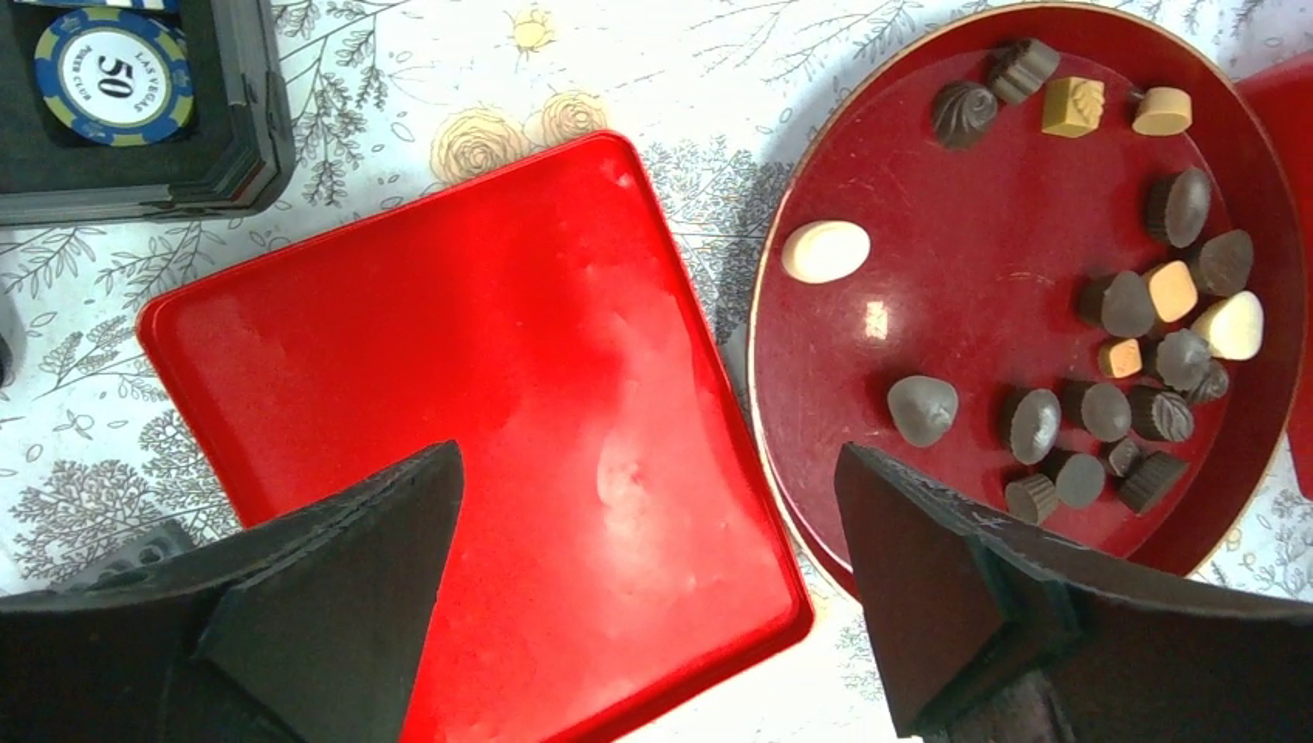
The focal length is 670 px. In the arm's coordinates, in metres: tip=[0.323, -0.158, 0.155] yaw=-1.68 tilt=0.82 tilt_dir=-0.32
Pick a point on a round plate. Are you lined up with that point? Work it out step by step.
Round plate: pixel (1001, 220)
Going straight down, the gripper lands at: (579, 397)
Error right in the image ~ 0.202 m
Error up in the image ~ 0.084 m
Image right, in the arm's axes = (cos(yaw), sin(yaw)) = (cos(-1.68), sin(-1.68)) = (-0.109, -0.994)
Image up, in the arm's axes = (-sin(yaw), cos(yaw)) = (0.994, -0.109)
Move = error right * image right + error up * image up = 0.202 * (-0.109, -0.994) + 0.084 * (0.994, -0.109) = (0.061, -0.210) m
Target = tip + move = (0.323, -0.158) + (0.061, -0.210) = (0.384, -0.368) m
Distance to move = sqrt(0.061**2 + (-0.210)**2) = 0.219 m
Lined up (within 0.02 m)? 0.219 >= 0.02, so no
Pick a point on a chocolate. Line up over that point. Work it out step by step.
Chocolate: pixel (963, 109)
Going straight down, the gripper lands at: (579, 397)
Error right in the image ~ 0.166 m
Error up in the image ~ 0.127 m
Image right, in the arm's axes = (cos(yaw), sin(yaw)) = (cos(-1.68), sin(-1.68)) = (-0.109, -0.994)
Image up, in the arm's axes = (-sin(yaw), cos(yaw)) = (0.994, -0.109)
Move = error right * image right + error up * image up = 0.166 * (-0.109, -0.994) + 0.127 * (0.994, -0.109) = (0.108, -0.179) m
Target = tip + move = (0.323, -0.158) + (0.108, -0.179) = (0.431, -0.337) m
Distance to move = sqrt(0.108**2 + (-0.179)**2) = 0.209 m
Lined up before the move (within 0.02 m)? 0.209 >= 0.02, so no
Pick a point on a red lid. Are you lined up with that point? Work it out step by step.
Red lid: pixel (480, 321)
Going straight down, the gripper lands at: (579, 397)
Error right in the image ~ -0.041 m
Error up in the image ~ 0.033 m
Image right, in the arm's axes = (cos(yaw), sin(yaw)) = (cos(-1.68), sin(-1.68)) = (-0.109, -0.994)
Image up, in the arm's axes = (-sin(yaw), cos(yaw)) = (0.994, -0.109)
Move = error right * image right + error up * image up = -0.041 * (-0.109, -0.994) + 0.033 * (0.994, -0.109) = (0.037, 0.037) m
Target = tip + move = (0.323, -0.158) + (0.037, 0.037) = (0.360, -0.121) m
Distance to move = sqrt(0.037**2 + 0.037**2) = 0.052 m
Lined up (within 0.02 m)? 0.052 >= 0.02, so no
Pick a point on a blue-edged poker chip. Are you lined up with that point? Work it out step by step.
Blue-edged poker chip: pixel (112, 61)
Going straight down, the gripper lands at: (579, 397)
Error right in the image ~ -0.146 m
Error up in the image ~ 0.109 m
Image right, in the arm's axes = (cos(yaw), sin(yaw)) = (cos(-1.68), sin(-1.68)) = (-0.109, -0.994)
Image up, in the arm's axes = (-sin(yaw), cos(yaw)) = (0.994, -0.109)
Move = error right * image right + error up * image up = -0.146 * (-0.109, -0.994) + 0.109 * (0.994, -0.109) = (0.124, 0.133) m
Target = tip + move = (0.323, -0.158) + (0.124, 0.133) = (0.447, -0.025) m
Distance to move = sqrt(0.124**2 + 0.133**2) = 0.182 m
Lined up (within 0.02 m)? 0.182 >= 0.02, so no
